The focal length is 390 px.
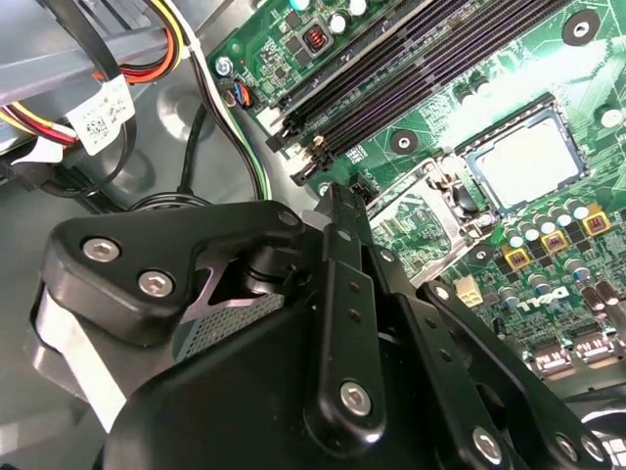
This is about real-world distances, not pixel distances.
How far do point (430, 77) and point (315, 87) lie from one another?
0.160ft

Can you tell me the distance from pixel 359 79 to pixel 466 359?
113 millimetres

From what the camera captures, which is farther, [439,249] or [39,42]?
[439,249]

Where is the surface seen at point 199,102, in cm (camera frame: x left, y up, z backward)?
(5.6, 6.5, -19.2)

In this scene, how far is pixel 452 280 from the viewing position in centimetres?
21.6

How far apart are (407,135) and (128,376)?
148 mm

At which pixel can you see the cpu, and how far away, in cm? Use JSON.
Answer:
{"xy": [523, 162], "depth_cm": 16.7}

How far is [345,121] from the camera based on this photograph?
170 mm

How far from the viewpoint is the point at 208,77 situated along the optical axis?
16.1 cm

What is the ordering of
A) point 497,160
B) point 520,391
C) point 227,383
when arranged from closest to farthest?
point 227,383
point 520,391
point 497,160

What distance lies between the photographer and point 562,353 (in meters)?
0.228

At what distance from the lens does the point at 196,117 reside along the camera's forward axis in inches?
7.47

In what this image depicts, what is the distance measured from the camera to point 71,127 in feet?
0.469

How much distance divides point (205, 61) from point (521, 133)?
0.140m

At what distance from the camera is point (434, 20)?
143 mm

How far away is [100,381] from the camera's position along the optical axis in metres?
0.067

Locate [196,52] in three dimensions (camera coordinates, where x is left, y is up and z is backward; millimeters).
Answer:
(46, 72, -154)

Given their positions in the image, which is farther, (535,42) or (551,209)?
(551,209)
